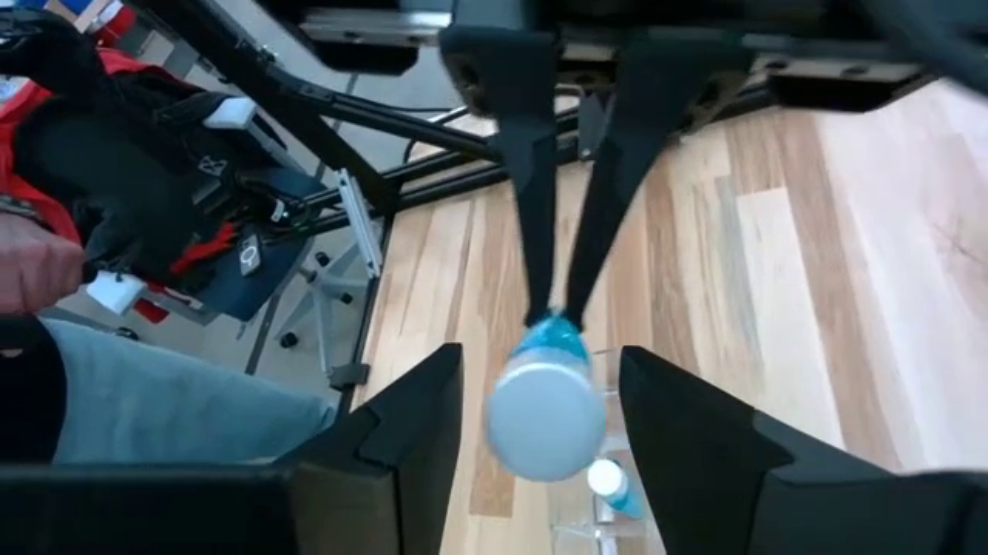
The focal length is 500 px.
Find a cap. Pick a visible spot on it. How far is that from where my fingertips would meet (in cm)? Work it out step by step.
Where the fingertips would meet: at (543, 363), depth: about 10.9 cm
Cap: at (544, 415), depth: about 8.7 cm
Ahead = object depth - fingertip depth = 8.7 - 10.9 = -2.2 cm
Right of the fingertips: about -0.2 cm
Down from the fingertips: about 0.5 cm
Straight-line distance = sqrt(ahead^2 + right^2 + down^2) = sqrt((-2.2)^2 + (-0.2)^2 + 0.5^2) = 2.3 cm
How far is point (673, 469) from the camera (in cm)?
7.9
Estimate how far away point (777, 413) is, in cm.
38.4
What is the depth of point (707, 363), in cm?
42.7
